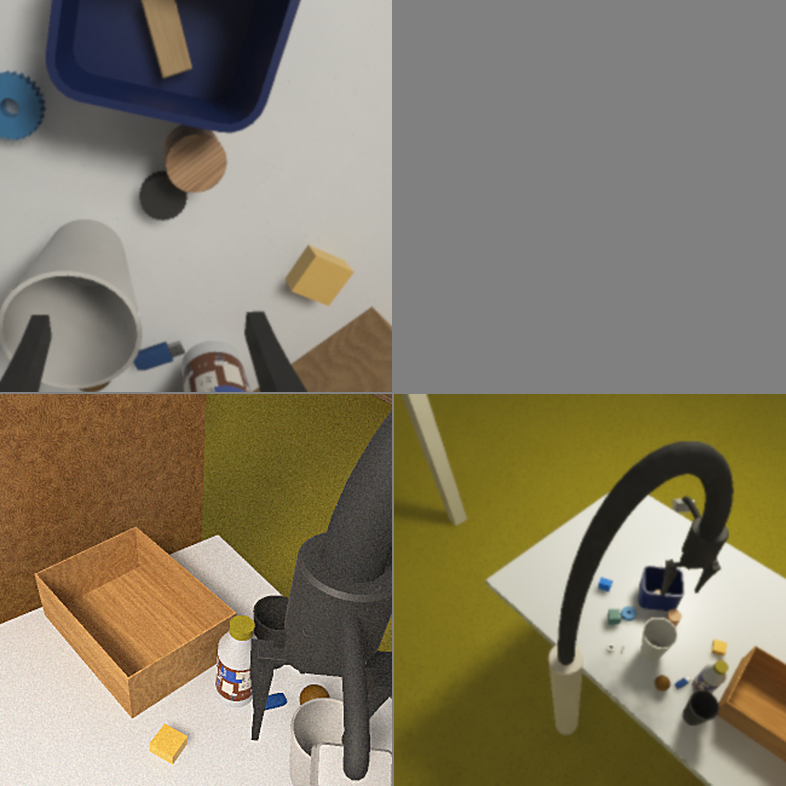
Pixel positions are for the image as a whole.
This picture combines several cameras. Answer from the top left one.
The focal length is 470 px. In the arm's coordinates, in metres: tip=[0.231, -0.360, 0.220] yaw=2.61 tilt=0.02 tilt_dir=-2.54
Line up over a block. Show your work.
Block: pixel (166, 33)
Where the gripper would land: (142, 179)
Gap right in the picture ≈ 0.017 m
Gap up in the picture ≈ 0.098 m
Picture right, in the arm's axes = (cos(yaw), sin(yaw)) = (cos(2.61), sin(2.61)) = (-0.862, 0.507)
Picture up, in the arm's axes = (-sin(yaw), cos(yaw)) = (-0.507, -0.862)
Move = gap right · picture right + gap up · picture up = 0.017 · (-0.862, 0.507) + 0.098 · (-0.507, -0.862) = (-0.064, -0.076) m
Goal = tip + move = (0.231, -0.360) + (-0.064, -0.076) = (0.167, -0.436) m
Length of the move = √((-0.064)² + (-0.076)²) = 0.099 m
Already lined up (within 0.02 m)? 0.099 ≥ 0.02, so no
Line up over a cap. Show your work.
Cap: pixel (162, 196)
Where the gripper would land: (142, 179)
Gap right in the picture ≈ 0.014 m
Gap up in the picture ≈ -0.008 m
Picture right, in the arm's axes = (cos(yaw), sin(yaw)) = (cos(2.61), sin(2.61)) = (-0.862, 0.507)
Picture up, in the arm's axes = (-sin(yaw), cos(yaw)) = (-0.507, -0.862)
Move = gap right · picture right + gap up · picture up = 0.014 · (-0.862, 0.507) + (-0.008) · (-0.507, -0.862) = (-0.008, 0.014) m
Goal = tip + move = (0.231, -0.360) + (-0.008, 0.014) = (0.223, -0.346) m
Length of the move = √((-0.008)² + 0.014²) = 0.016 m
Already lined up (within 0.02 m)? 0.016 < 0.02, so yes
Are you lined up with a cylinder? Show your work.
Cylinder: pixel (193, 159)
Where the gripper would land: (142, 179)
Gap right in the picture ≈ 0.033 m
Gap up in the picture ≈ 0.024 m
Picture right, in the arm's axes = (cos(yaw), sin(yaw)) = (cos(2.61), sin(2.61)) = (-0.862, 0.507)
Picture up, in the arm's axes = (-sin(yaw), cos(yaw)) = (-0.507, -0.862)
Move = gap right · picture right + gap up · picture up = 0.033 · (-0.862, 0.507) + 0.024 · (-0.507, -0.862) = (-0.041, -0.004) m
Goal = tip + move = (0.231, -0.360) + (-0.041, -0.004) = (0.190, -0.364) m
Length of the move = √((-0.041)² + (-0.004)²) = 0.041 m
Lined up (within 0.02 m)? 0.041 ≥ 0.02, so no
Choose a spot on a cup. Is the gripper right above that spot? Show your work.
Cup: pixel (77, 307)
Where the gripper would land: (142, 179)
Gap right in the picture ≈ -0.051 m
Gap up in the picture ≈ -0.090 m
Picture right, in the arm's axes = (cos(yaw), sin(yaw)) = (cos(2.61), sin(2.61)) = (-0.862, 0.507)
Picture up, in the arm's axes = (-sin(yaw), cos(yaw)) = (-0.507, -0.862)
Move = gap right · picture right + gap up · picture up = -0.051 · (-0.862, 0.507) + (-0.090) · (-0.507, -0.862) = (0.090, 0.052) m
Goal = tip + move = (0.231, -0.360) + (0.090, 0.052) = (0.321, -0.308) m
Length of the move = √(0.090² + 0.052²) = 0.104 m
Lined up (within 0.02 m)? 0.104 ≥ 0.02, so no
